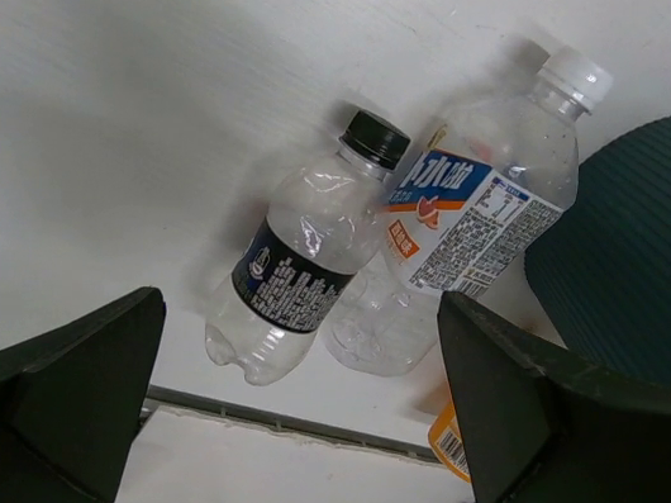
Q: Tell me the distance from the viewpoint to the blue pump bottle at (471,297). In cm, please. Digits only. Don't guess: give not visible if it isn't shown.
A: not visible
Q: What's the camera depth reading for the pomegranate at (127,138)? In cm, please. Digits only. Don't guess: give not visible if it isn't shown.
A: not visible
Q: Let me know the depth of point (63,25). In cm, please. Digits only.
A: 20.1
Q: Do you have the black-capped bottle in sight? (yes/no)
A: yes
